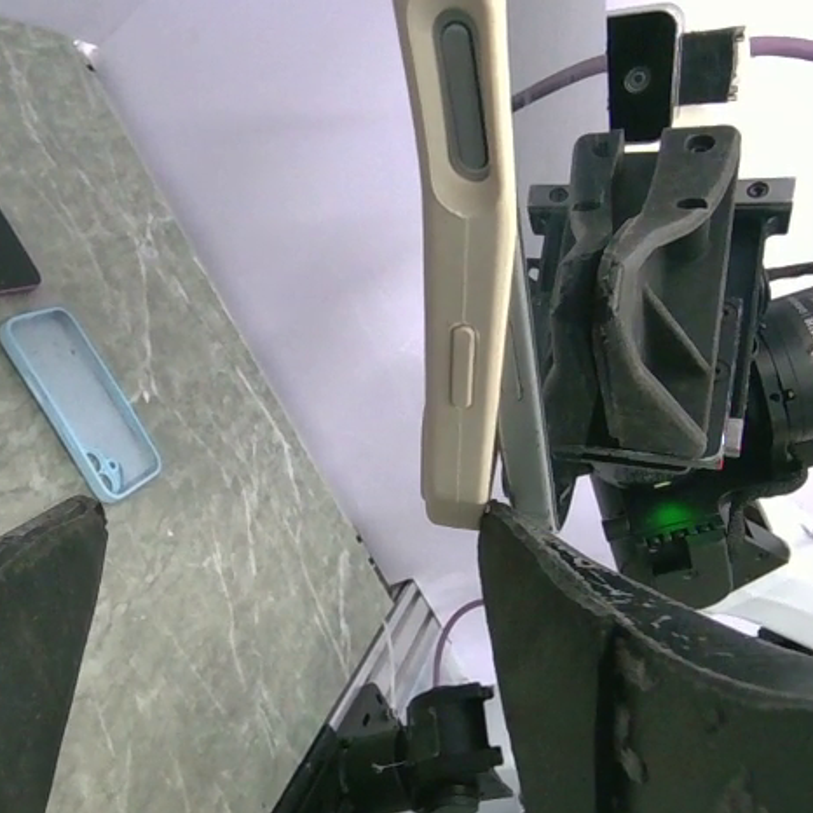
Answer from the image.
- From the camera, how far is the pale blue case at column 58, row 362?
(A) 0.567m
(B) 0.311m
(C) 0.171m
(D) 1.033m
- A
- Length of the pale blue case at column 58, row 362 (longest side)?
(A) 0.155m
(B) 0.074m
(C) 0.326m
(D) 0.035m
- A
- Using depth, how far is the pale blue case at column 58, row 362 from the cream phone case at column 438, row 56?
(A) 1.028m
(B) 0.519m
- B
